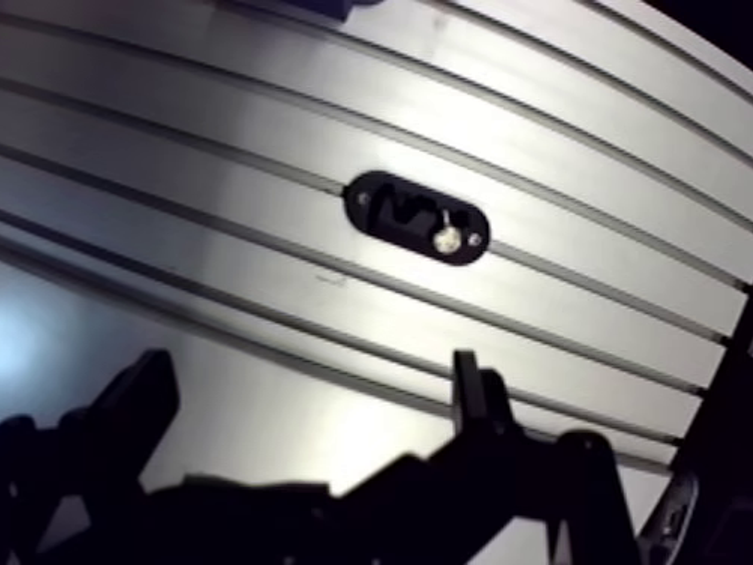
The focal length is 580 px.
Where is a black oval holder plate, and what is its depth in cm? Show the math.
Pixel: (396, 209)
Opposite edges: (343, 191), (487, 243)
Size in pixels = √((487 − 343)² + (243 − 191)²) = 153 px
Physical size ≈ 10.5 cm
Depth = focal length × physical size ÷ size in pixels = 580 × 10.5 ÷ 153 = 39.8 cm
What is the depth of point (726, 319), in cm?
44.4
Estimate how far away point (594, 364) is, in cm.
44.0
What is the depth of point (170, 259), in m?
0.389
